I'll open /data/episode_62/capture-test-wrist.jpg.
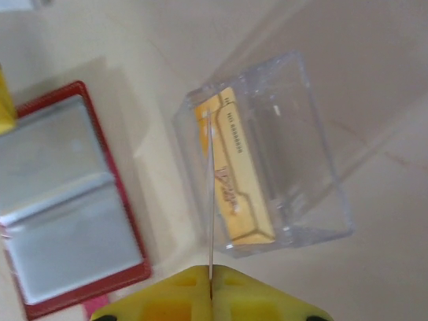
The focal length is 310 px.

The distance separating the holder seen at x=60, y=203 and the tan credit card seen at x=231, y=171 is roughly 13 centimeters.
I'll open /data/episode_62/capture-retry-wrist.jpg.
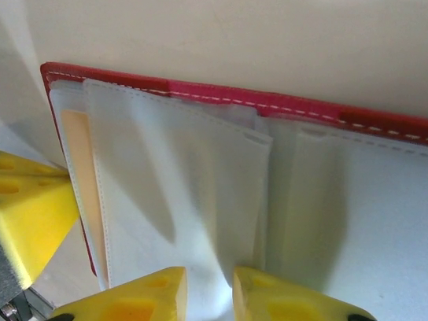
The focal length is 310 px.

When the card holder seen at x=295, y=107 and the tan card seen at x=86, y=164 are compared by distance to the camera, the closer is the card holder.
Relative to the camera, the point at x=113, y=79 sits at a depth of 9 centimeters.
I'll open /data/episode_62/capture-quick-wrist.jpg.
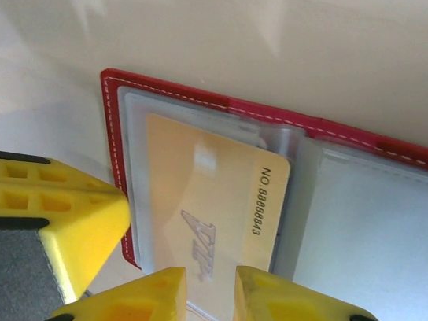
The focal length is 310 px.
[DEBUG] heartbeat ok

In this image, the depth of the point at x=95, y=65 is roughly 13 centimeters.
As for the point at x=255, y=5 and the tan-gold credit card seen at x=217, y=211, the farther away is the tan-gold credit card seen at x=217, y=211.
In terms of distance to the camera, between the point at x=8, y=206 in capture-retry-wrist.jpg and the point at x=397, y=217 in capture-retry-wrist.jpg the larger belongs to the point at x=8, y=206 in capture-retry-wrist.jpg.
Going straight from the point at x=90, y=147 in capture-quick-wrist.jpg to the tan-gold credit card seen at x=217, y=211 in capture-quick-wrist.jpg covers 8 centimeters.
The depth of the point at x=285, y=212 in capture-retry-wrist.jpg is 8 centimeters.
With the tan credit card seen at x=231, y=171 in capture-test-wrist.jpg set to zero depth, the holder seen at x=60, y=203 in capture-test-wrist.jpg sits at 3 centimeters.
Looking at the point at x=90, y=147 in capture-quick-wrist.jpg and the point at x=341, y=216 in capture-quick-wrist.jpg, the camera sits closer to the point at x=341, y=216 in capture-quick-wrist.jpg.
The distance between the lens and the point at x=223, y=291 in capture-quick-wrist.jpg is 12 centimeters.
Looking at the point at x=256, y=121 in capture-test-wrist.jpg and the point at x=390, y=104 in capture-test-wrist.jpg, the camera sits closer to the point at x=256, y=121 in capture-test-wrist.jpg.
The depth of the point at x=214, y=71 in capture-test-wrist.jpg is 23 centimeters.
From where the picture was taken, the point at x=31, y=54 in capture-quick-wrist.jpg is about 16 centimeters away.
